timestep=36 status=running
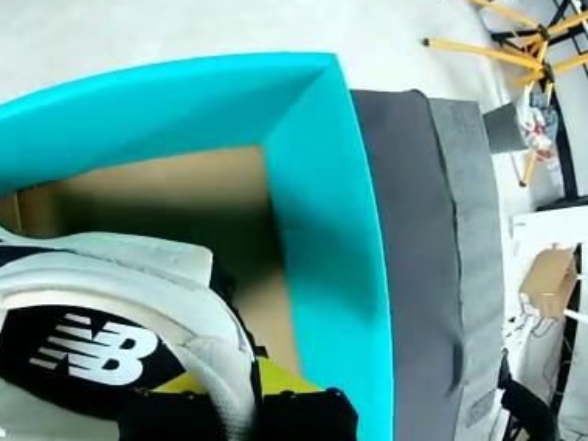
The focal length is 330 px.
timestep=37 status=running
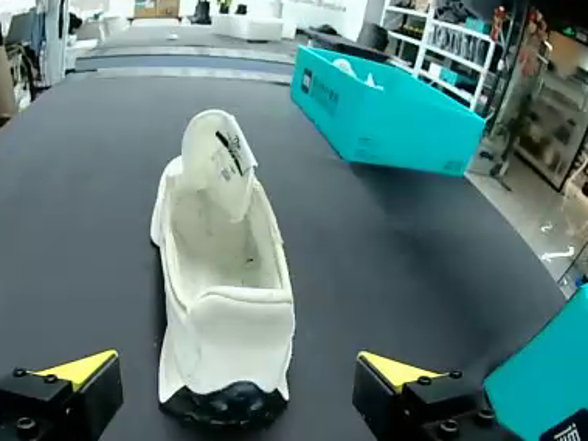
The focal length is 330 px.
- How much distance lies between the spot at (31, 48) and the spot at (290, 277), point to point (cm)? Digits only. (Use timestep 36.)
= 127.7
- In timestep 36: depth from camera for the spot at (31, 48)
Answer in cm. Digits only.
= 78.6
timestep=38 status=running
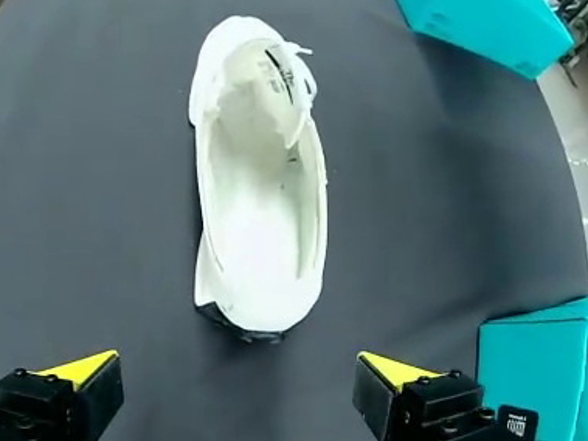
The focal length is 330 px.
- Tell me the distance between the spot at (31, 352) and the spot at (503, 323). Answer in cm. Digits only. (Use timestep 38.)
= 45.0
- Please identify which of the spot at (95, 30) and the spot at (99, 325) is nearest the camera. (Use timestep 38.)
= spot at (99, 325)
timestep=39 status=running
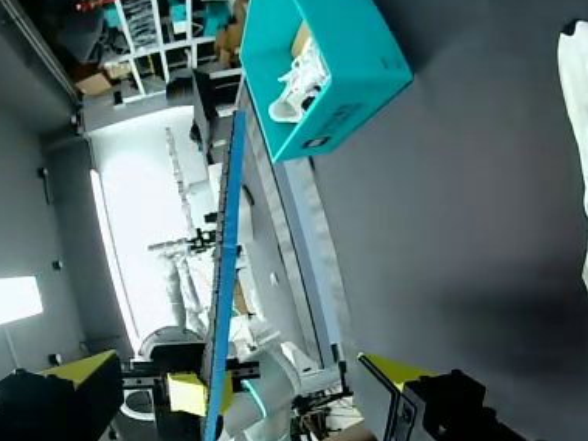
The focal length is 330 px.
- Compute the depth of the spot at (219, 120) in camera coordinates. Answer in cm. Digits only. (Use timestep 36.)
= 18.7
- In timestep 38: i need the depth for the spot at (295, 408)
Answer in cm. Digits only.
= 24.0
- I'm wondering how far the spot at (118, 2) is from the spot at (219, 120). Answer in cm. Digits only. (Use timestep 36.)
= 121.3
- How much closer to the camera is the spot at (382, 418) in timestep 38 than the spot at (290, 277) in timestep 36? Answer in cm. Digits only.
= 17.6
